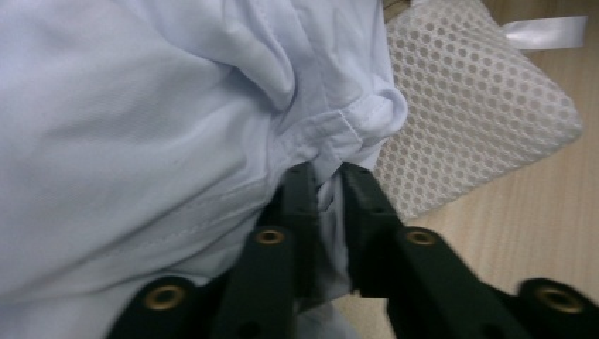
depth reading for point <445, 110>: 10 cm
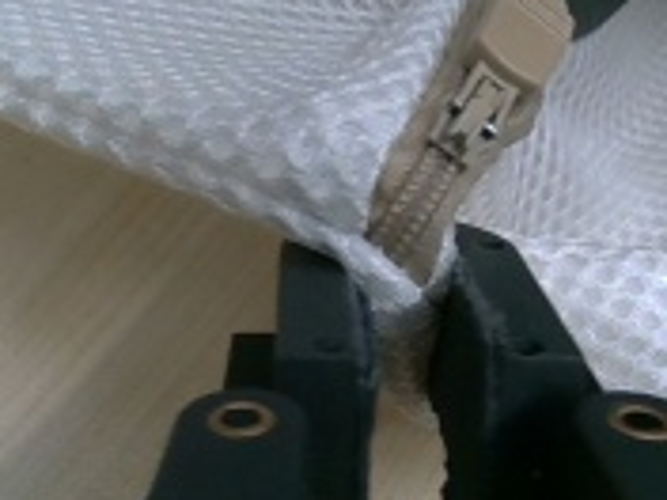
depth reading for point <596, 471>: 6 cm
